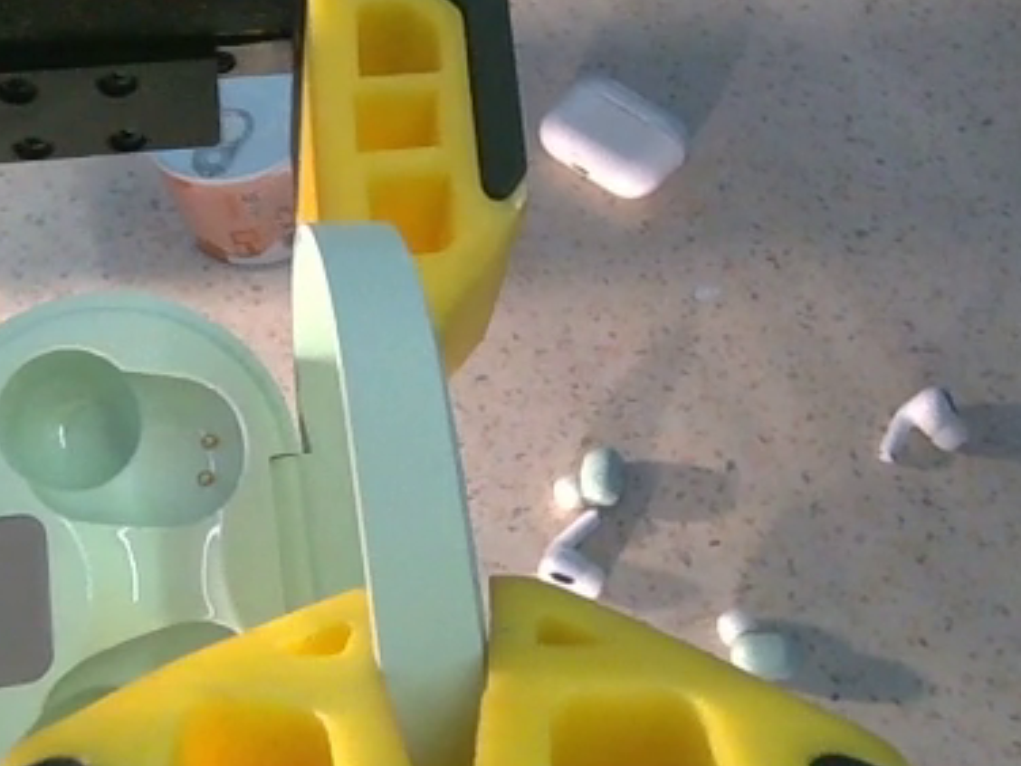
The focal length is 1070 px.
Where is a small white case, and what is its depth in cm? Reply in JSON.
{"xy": [601, 129], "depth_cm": 44.9}
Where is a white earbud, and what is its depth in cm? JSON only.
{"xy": [932, 414], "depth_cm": 37.3}
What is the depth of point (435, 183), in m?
0.134
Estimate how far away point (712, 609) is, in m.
0.356
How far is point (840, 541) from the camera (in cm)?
36.4
